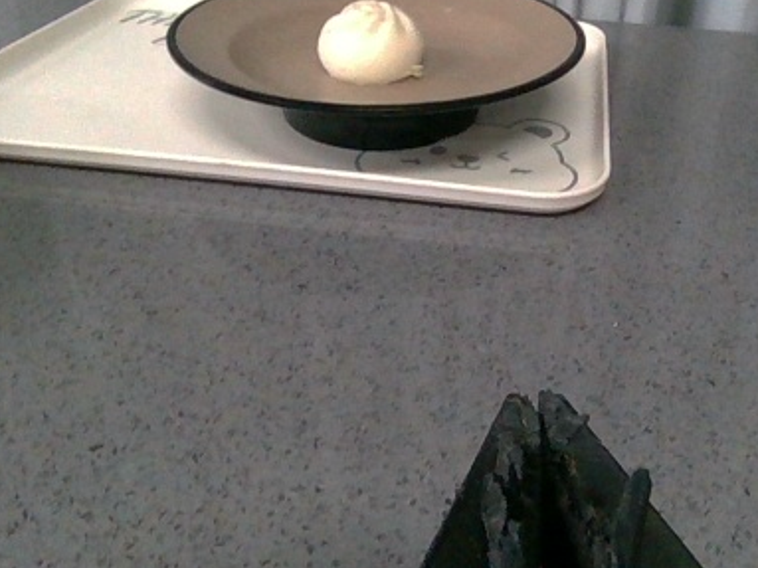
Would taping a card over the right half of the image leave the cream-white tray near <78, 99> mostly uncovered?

yes

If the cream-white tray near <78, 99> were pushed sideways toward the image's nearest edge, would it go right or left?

left

